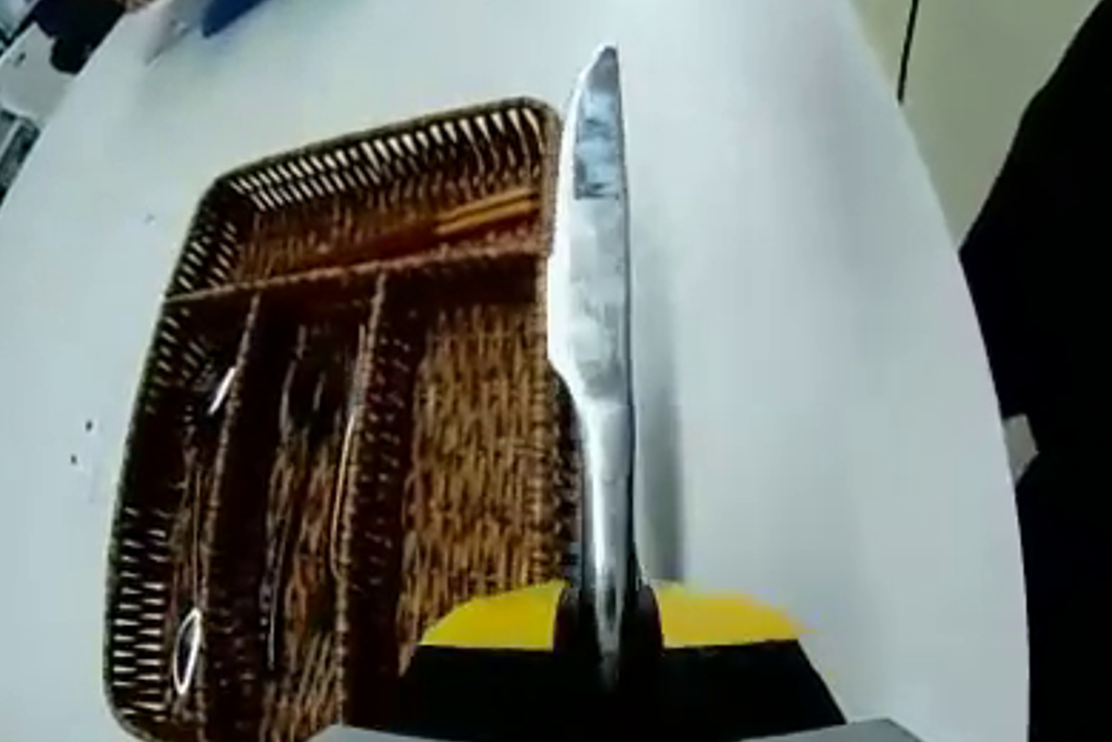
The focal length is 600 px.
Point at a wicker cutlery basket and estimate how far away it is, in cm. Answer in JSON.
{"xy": [275, 572], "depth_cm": 26.3}
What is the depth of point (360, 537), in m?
0.233
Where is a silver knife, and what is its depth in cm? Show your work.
Location: (591, 241)
Edge pixels: (554, 368), (629, 366)
Apparent span = √((629 - 554)² + (368 - 366)²) = 75 px
True span ≈ 1.6 cm
Distance = focal length · true span / apparent span = 600 · 1.6 / 75 = 12.8 cm
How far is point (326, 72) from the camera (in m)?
0.461
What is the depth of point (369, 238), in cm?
34.5
